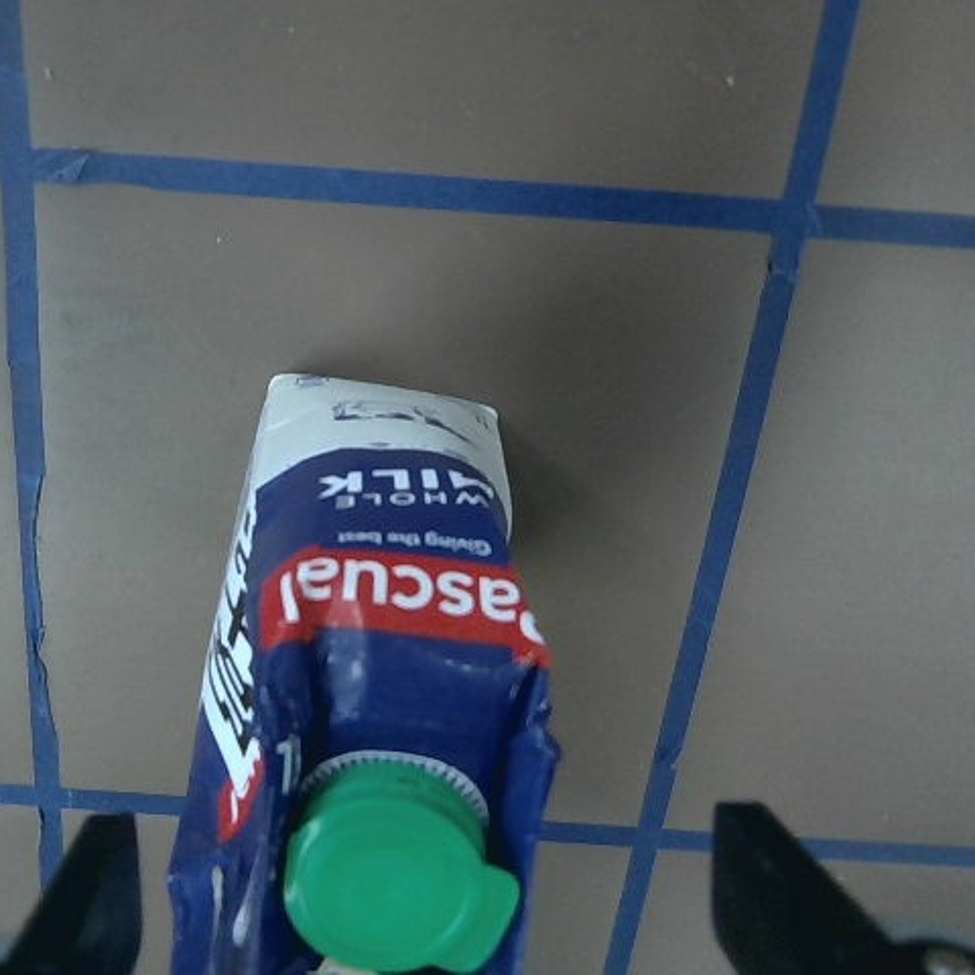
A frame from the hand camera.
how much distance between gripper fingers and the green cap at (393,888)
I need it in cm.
2.2
